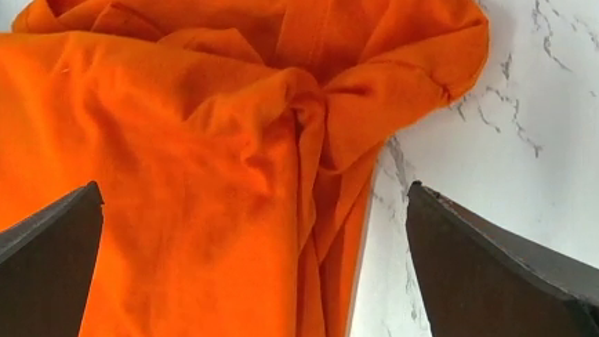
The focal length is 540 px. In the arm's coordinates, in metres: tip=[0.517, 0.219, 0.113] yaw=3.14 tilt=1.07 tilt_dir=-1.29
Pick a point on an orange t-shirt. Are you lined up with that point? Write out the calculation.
Orange t-shirt: pixel (229, 95)
Where the gripper would land if lowered vertically: (344, 200)
Error right in the picture ≈ -0.029 m
Error up in the picture ≈ 0.039 m
Picture right, in the arm's axes = (cos(yaw), sin(yaw)) = (cos(3.14), sin(3.14)) = (-1.000, 0.002)
Picture up, in the arm's axes = (-sin(yaw), cos(yaw)) = (-0.002, -1.000)
Move = error right * picture right + error up * picture up = -0.029 * (-1.000, 0.002) + 0.039 * (-0.002, -1.000) = (0.029, -0.039) m
New position = tip + move = (0.517, 0.219) + (0.029, -0.039) = (0.546, 0.180) m
Length of the move = sqrt(0.029^2 + (-0.039)^2) = 0.049 m
Lined up (within 0.02 m)? 0.049 >= 0.02, so no
